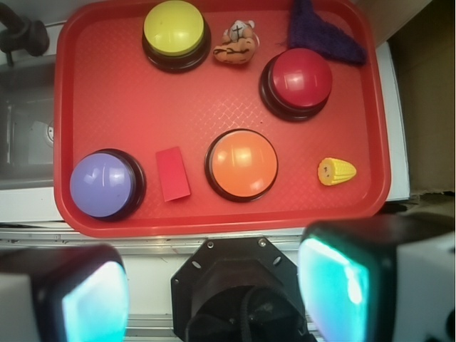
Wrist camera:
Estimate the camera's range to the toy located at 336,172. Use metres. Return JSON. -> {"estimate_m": 0.270}
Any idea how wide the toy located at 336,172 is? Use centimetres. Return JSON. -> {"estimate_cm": 3.0}
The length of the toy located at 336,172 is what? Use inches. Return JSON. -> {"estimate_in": 1.8}
